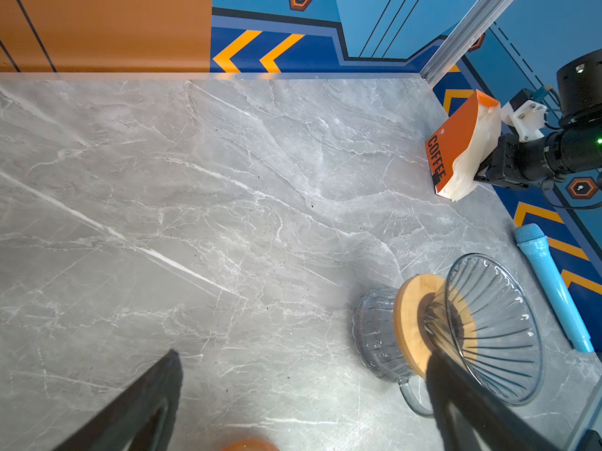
Guess how far the surface at (x=161, y=39) is from the lens.
(A) 36 centimetres
(B) 9 centimetres
(C) 72 centimetres
(D) 18 centimetres
A
Guess how far the surface at (x=391, y=382) is from the lens.
(A) 68 centimetres
(B) 139 centimetres
(C) 33 centimetres
(D) 284 centimetres
C
Guess how far the surface at (x=429, y=215) is from the lens.
(A) 28 centimetres
(B) 47 centimetres
B
Guess how far the surface at (x=254, y=112) is from the lens.
(A) 78 centimetres
(B) 41 centimetres
(C) 148 centimetres
B
Guess how far the surface at (x=401, y=82) is from the lens.
(A) 31 centimetres
(B) 16 centimetres
(C) 8 centimetres
(D) 60 centimetres
D
Guess how far the surface at (x=599, y=192) is from the lens.
(A) 49 centimetres
(B) 26 centimetres
A
Let me know the depth of the surface at (x=216, y=436).
(A) 72 centimetres
(B) 25 centimetres
(C) 36 centimetres
(D) 51 centimetres
B
how far between the surface at (x=599, y=192) and the surface at (x=161, y=39)
(A) 82 centimetres
(B) 40 centimetres
A
